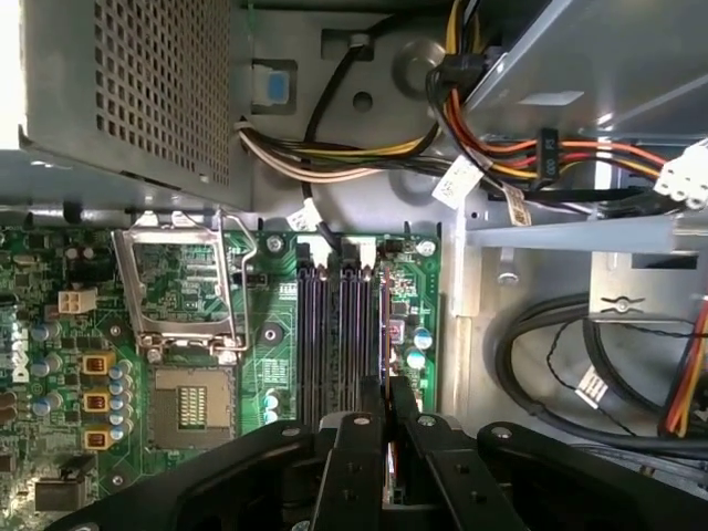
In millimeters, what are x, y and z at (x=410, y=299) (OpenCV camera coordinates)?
(27, 14, 211)

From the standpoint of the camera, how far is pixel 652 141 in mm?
196

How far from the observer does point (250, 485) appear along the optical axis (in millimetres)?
96

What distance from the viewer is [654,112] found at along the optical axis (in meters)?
0.162

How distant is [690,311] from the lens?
0.169 m

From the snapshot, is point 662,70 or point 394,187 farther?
point 394,187

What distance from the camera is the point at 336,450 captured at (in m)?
0.098

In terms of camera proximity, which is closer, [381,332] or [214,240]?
[214,240]

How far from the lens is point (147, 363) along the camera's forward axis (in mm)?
211

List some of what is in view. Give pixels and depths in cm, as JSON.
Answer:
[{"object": "ram", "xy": [384, 321], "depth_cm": 20.8}, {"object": "processor socket", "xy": [168, 409], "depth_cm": 21.2}]

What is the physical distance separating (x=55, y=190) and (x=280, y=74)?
0.401 ft

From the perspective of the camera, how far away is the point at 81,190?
0.411 feet

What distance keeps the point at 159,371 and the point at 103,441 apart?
0.044m

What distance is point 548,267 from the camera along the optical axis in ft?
0.735

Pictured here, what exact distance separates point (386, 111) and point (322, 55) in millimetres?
41

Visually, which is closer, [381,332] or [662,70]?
[662,70]

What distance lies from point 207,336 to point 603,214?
0.194 m

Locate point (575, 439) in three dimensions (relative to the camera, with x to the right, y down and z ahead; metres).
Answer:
(0.114, 0.087, 0.223)
